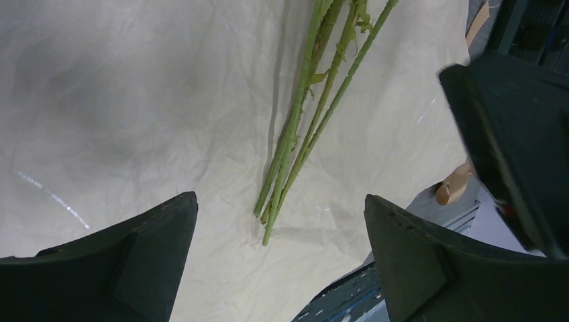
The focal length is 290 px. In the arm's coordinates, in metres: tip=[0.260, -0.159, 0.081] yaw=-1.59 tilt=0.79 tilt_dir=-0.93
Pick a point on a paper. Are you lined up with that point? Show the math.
Paper: pixel (147, 84)
Going straight down, the gripper lands at: (217, 156)
Gap right in the image ≈ -0.037 m
Gap up in the image ≈ 0.052 m
Image right, in the arm's axes = (cos(yaw), sin(yaw)) = (cos(-1.59), sin(-1.59)) = (-0.019, -1.000)
Image up, in the arm's axes = (-sin(yaw), cos(yaw)) = (1.000, -0.019)
Move = gap right × image right + gap up × image up = -0.037 × (-0.019, -1.000) + 0.052 × (1.000, -0.019) = (0.053, 0.036) m
Goal = tip + move = (0.260, -0.159) + (0.053, 0.036) = (0.313, -0.123) m
Distance to move = √(0.053² + 0.036²) = 0.064 m
Lined up (within 0.02 m)? 0.064 ≥ 0.02, so no
